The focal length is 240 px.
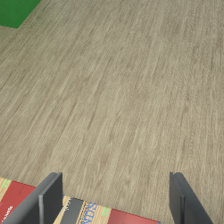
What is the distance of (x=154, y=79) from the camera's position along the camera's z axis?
4.731 ft

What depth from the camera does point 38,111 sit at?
53.20 inches

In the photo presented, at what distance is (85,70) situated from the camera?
150.3 centimetres

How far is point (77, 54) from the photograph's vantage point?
62.55 inches

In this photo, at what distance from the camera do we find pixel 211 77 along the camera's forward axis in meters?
1.43

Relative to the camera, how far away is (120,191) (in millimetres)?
1087

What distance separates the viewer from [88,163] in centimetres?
116.8

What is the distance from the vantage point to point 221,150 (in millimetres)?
1166

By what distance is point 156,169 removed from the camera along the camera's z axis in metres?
1.13
